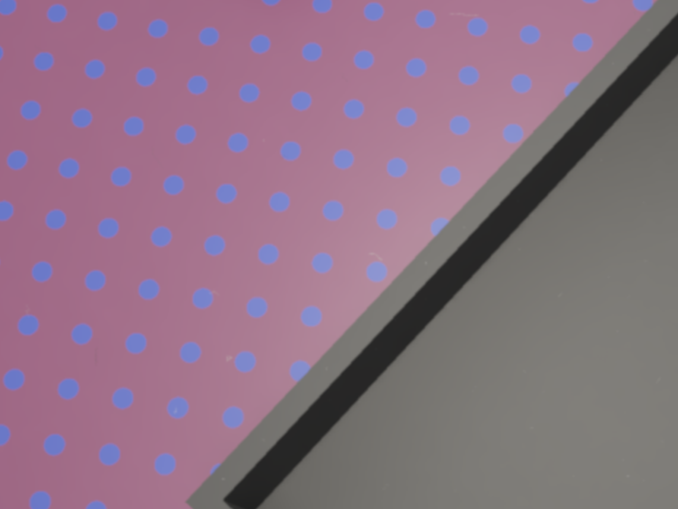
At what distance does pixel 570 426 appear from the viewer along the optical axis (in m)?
0.59

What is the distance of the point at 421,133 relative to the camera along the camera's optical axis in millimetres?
637

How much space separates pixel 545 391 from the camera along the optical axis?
0.60 meters

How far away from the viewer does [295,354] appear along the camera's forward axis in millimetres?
616

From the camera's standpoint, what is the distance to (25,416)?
0.62m

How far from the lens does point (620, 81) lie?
566mm

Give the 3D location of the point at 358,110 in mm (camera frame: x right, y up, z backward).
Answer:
(10, 70, -644)

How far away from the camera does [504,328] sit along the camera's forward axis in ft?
1.99

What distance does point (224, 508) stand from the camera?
527 mm

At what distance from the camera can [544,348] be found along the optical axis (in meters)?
0.60
